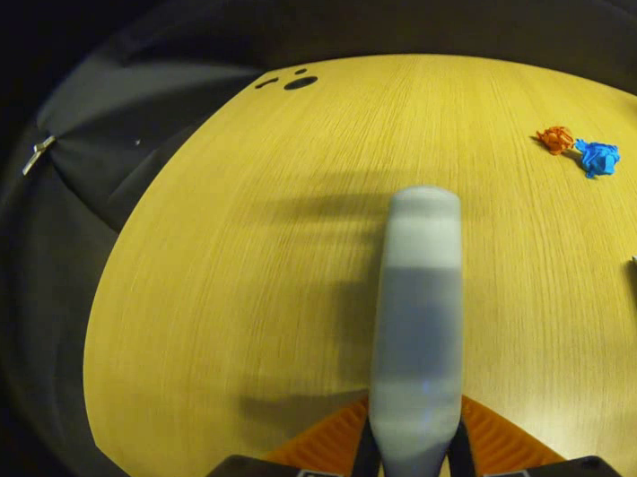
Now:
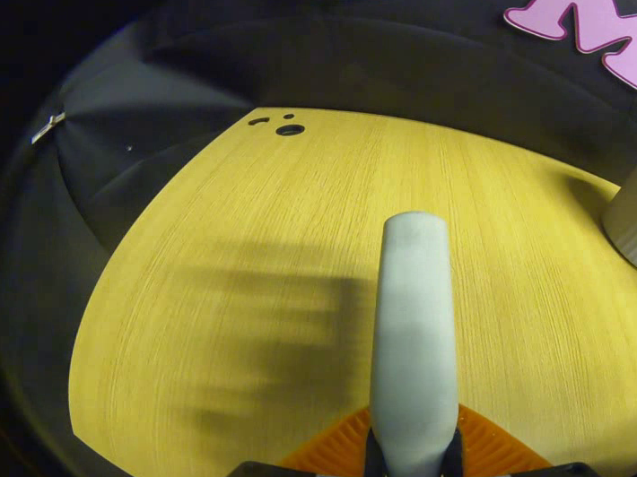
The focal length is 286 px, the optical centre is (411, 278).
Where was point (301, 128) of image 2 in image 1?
[314, 79]
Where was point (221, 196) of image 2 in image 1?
[216, 162]
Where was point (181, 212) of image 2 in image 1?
[179, 186]
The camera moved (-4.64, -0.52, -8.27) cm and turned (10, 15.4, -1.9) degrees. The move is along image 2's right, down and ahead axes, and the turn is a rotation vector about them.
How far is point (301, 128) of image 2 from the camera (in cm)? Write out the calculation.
Match in image 1: (314, 79)
Lens distortion: too large to triangulate
Estimated depth ~ 41.6 cm
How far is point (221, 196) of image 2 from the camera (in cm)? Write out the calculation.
Match in image 1: (216, 162)
Lens distortion: too large to triangulate
Estimated depth ~ 29.0 cm
